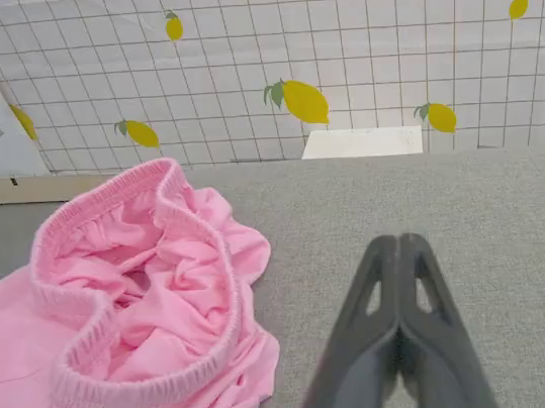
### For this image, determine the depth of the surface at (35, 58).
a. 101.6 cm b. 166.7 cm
a

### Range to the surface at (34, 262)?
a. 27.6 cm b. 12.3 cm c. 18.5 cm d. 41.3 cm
a

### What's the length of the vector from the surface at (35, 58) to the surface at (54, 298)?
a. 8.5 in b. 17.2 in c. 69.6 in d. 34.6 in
d

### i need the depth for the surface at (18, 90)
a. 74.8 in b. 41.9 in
b

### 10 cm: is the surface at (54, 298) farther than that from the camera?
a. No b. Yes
b

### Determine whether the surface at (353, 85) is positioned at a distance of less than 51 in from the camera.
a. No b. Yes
b

